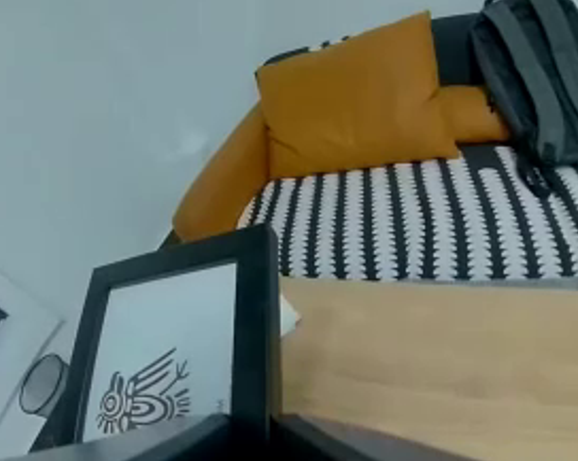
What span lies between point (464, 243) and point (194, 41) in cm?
111.1

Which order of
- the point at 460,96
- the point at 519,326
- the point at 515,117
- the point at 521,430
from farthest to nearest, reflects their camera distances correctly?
1. the point at 460,96
2. the point at 515,117
3. the point at 519,326
4. the point at 521,430

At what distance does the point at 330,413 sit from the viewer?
38.2cm

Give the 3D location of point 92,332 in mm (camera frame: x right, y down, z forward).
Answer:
(-94, 48, 131)

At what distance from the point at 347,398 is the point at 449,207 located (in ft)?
1.544

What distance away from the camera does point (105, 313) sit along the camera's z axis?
134 mm

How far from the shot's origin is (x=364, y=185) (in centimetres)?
81.7

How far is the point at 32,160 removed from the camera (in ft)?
3.200

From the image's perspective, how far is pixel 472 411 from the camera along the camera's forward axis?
32.8 cm

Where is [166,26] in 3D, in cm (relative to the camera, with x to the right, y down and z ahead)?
(-43.9, -78.2, 105.9)

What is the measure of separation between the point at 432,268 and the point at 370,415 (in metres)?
0.327

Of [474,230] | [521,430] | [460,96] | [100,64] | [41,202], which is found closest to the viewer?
[521,430]

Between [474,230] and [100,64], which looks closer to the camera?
[474,230]

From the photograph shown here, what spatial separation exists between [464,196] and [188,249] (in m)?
0.694

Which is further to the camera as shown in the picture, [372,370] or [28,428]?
[28,428]

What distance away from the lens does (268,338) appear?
0.380 feet

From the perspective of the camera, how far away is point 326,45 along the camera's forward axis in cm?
91.6

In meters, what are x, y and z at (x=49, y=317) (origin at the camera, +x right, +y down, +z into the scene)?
(-0.944, 0.333, 1.029)

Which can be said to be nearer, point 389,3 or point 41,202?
point 389,3

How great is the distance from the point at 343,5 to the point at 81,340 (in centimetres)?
107.2

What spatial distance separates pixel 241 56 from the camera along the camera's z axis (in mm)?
1080

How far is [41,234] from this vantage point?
101.7 cm

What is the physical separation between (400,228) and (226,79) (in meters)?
0.887
